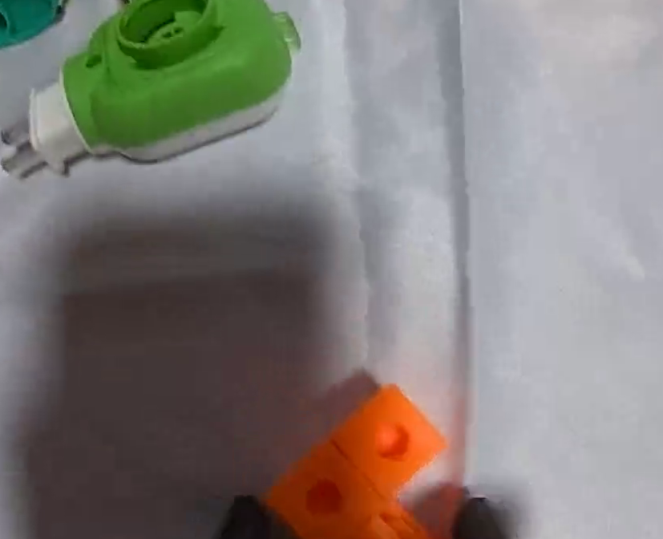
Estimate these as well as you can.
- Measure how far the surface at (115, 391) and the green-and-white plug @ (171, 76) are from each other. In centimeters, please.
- Best guess: 8.6 cm.
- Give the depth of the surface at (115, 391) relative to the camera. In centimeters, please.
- Approximately 12.4 cm.
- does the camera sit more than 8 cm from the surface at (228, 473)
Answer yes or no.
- Yes
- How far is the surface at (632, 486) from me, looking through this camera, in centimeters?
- Approximately 11.7 cm.
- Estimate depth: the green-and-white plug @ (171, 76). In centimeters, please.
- I'd estimate 11.8 cm.
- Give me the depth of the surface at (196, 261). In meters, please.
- Close to 0.135 m.
